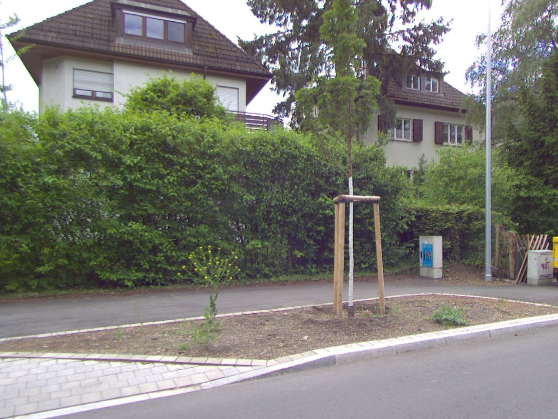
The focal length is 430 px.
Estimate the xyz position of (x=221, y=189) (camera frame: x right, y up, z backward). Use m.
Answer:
(-1.32, 0.44, -10.02)

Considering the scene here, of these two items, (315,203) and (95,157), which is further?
(315,203)

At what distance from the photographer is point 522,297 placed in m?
8.29

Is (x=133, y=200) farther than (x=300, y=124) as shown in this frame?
Yes

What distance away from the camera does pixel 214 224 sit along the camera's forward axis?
1008 cm

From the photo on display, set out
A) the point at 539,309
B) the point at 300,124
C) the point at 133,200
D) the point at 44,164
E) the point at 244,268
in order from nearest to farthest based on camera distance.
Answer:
the point at 300,124, the point at 539,309, the point at 44,164, the point at 133,200, the point at 244,268

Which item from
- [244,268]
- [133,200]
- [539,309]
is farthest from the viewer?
[244,268]

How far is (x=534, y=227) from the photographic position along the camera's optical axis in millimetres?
13845

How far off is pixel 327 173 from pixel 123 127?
4.93m

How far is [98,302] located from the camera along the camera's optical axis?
7623 millimetres

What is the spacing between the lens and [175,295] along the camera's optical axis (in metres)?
8.22

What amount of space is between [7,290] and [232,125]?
5.97 meters

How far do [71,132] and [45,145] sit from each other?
63 cm

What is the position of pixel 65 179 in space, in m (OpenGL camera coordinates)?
(-4.68, 0.63, -9.80)

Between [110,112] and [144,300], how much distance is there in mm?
4099

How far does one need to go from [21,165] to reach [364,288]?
23.5 feet

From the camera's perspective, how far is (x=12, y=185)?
8.19 meters

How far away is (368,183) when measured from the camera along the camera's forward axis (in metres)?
11.5

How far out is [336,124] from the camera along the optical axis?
21.9ft

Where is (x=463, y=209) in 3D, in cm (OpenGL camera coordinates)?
(532, 1, -1202)

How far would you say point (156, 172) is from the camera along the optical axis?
30.6 ft

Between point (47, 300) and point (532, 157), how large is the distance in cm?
1381

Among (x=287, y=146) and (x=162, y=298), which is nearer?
(x=162, y=298)
